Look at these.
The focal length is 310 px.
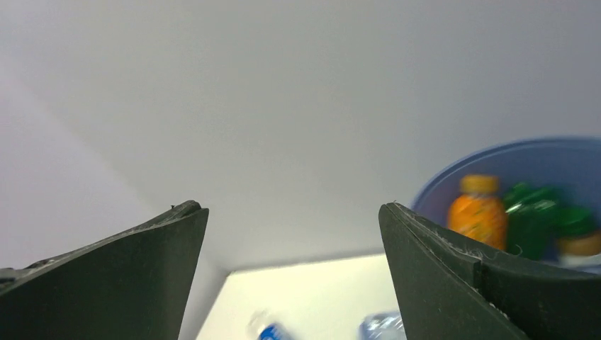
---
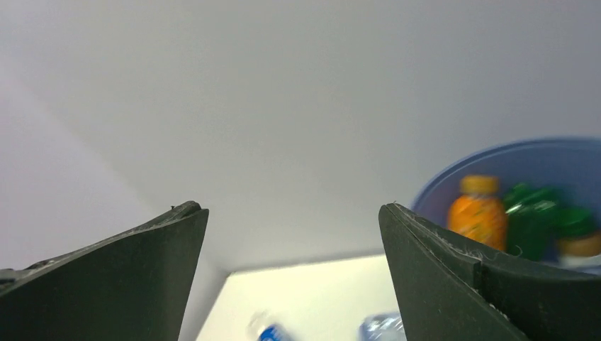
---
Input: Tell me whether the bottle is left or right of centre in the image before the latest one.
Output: Right.
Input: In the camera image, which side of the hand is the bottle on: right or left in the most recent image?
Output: Right.
